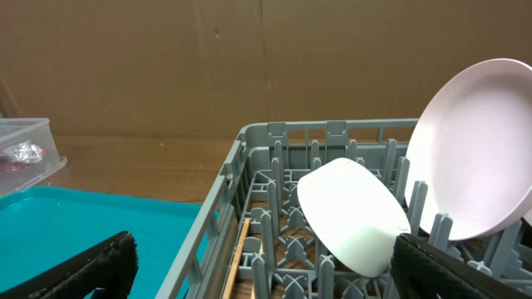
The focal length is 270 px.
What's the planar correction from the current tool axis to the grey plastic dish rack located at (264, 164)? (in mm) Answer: Left by 1 millimetre and down by 145 millimetres.
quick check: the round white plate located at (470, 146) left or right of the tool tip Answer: Right.
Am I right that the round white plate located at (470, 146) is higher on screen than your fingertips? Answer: Yes.
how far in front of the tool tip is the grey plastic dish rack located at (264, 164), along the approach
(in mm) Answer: 335 millimetres.
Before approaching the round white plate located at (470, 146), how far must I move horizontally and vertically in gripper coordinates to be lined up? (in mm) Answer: You'd move 215 millimetres right and 43 millimetres down.
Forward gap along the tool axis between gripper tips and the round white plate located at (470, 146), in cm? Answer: 18.5 centimetres.
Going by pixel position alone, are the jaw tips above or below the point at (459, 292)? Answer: In the photo, the jaw tips are above the point at (459, 292).
